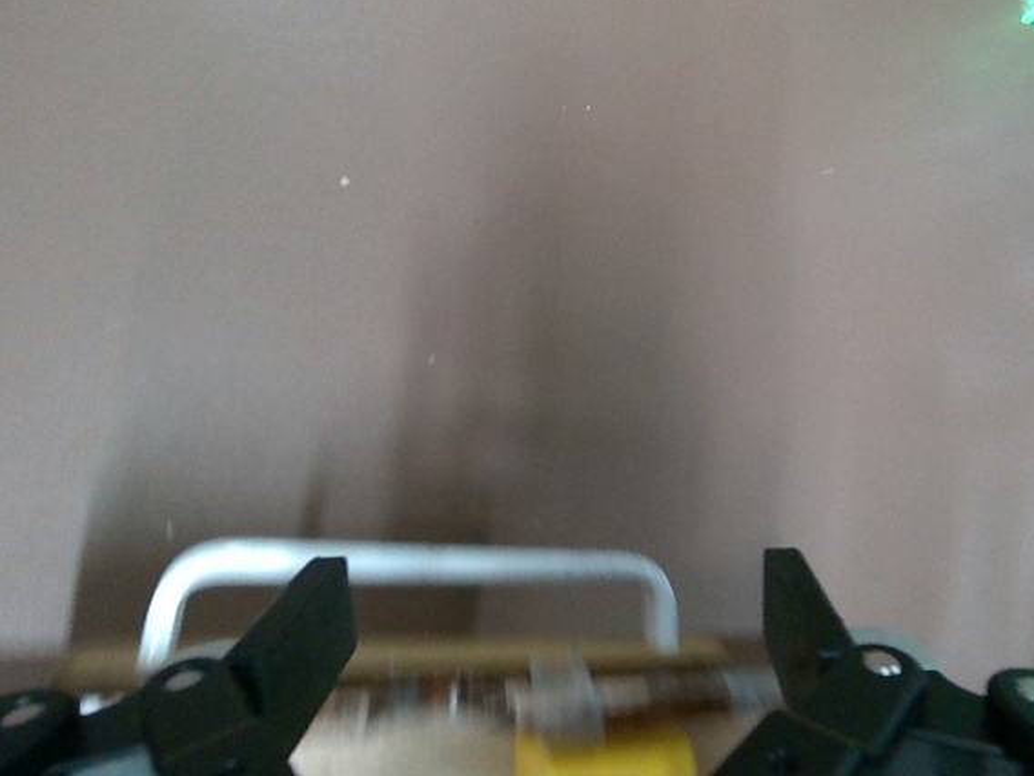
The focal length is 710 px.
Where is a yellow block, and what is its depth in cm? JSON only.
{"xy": [652, 749], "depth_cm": 18.9}
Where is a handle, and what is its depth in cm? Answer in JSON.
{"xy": [221, 561], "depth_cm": 27.7}
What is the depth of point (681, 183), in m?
0.439
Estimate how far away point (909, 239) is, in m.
0.492
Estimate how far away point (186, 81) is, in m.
0.355
